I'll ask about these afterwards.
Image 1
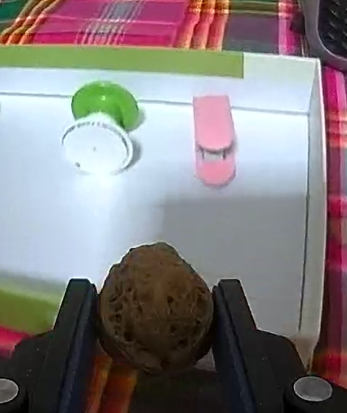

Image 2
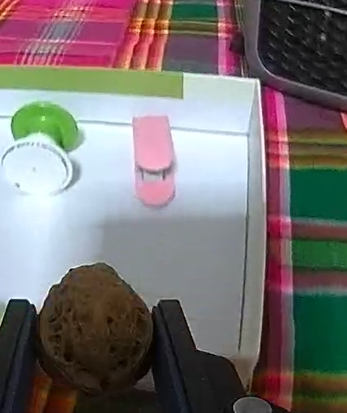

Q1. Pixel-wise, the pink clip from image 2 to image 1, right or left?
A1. Right

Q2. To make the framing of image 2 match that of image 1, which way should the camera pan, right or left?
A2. Left

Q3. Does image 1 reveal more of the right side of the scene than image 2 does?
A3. No

